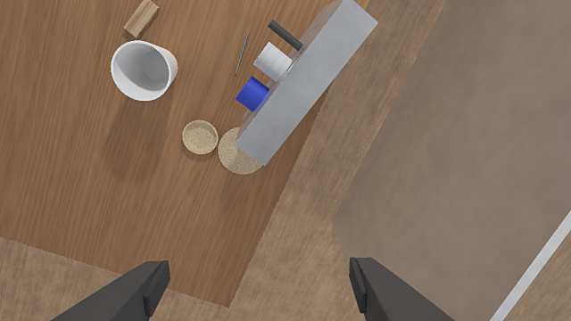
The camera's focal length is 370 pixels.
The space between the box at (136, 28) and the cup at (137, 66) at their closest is 2.2 cm.
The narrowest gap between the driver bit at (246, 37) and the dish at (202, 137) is 9.3 cm.
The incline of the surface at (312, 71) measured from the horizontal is 0 deg.
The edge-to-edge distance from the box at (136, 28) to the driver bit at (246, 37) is 13.7 cm.
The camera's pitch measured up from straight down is 19 deg.
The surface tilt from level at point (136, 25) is 0 deg.
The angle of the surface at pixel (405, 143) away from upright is 0 deg.
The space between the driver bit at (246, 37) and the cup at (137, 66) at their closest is 9.1 cm.
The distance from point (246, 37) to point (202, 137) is 18.2 cm.
